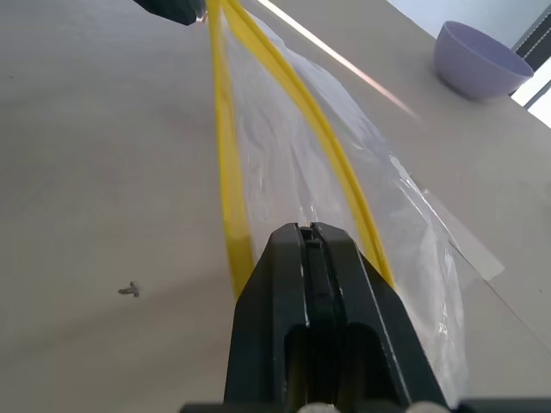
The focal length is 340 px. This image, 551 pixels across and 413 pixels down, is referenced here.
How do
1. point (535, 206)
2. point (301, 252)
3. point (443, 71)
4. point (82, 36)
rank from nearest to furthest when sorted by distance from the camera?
1. point (301, 252)
2. point (82, 36)
3. point (535, 206)
4. point (443, 71)

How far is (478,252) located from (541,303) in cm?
5.5

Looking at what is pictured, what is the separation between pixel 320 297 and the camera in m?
0.07

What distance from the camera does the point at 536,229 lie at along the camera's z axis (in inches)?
12.29

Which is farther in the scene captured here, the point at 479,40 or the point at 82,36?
the point at 479,40

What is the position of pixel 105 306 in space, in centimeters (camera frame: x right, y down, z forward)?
(-6.8, 4.2, 13.8)

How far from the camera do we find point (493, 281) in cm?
24.1

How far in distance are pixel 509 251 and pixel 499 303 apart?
65mm

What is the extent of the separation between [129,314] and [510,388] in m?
0.20

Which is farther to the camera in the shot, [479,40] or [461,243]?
[479,40]

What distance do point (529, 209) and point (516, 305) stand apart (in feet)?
0.49

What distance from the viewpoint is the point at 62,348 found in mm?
123

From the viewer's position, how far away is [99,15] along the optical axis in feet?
0.89

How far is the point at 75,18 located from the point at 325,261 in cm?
29.2

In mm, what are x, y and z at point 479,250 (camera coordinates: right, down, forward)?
(160, 35, 258)

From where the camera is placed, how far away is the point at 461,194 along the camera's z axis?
0.994 feet

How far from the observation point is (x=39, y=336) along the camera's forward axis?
0.403 feet

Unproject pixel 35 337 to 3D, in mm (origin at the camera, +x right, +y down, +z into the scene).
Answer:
(-86, 48, 123)

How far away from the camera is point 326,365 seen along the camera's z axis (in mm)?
62

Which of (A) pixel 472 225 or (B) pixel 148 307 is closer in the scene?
(B) pixel 148 307

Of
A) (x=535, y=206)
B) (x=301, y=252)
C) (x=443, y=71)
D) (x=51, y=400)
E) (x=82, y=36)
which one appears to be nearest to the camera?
(x=301, y=252)

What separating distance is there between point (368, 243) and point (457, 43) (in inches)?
17.36

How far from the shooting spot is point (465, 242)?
0.26 meters
